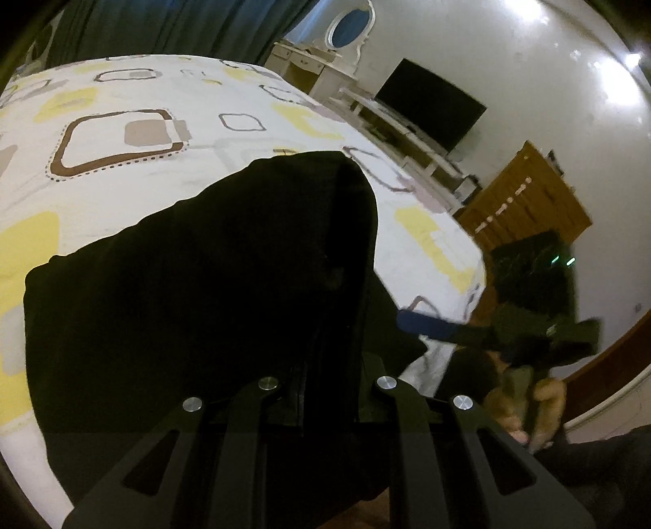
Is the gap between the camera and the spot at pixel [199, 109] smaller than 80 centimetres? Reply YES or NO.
YES.
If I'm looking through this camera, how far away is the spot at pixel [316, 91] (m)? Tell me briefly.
In camera coordinates, the spot at pixel [316, 91] has a depth of 1.888 metres.
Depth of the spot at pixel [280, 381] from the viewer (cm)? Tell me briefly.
The camera is separated from the spot at pixel [280, 381] by 8.1 centimetres.
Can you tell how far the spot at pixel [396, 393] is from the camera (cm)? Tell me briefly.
Relative to the camera, the spot at pixel [396, 393] sits at a depth of 7.3 centimetres.
